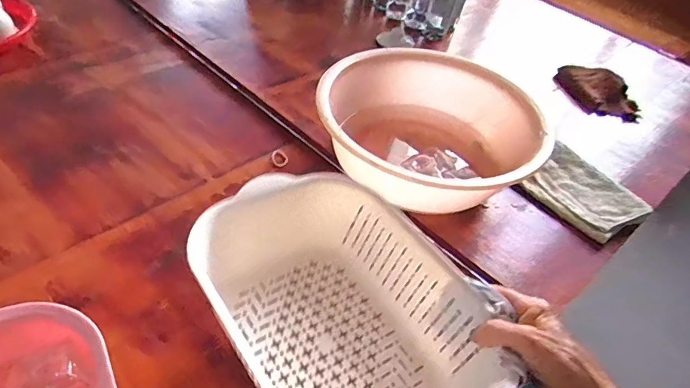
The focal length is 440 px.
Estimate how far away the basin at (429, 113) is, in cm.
65.5
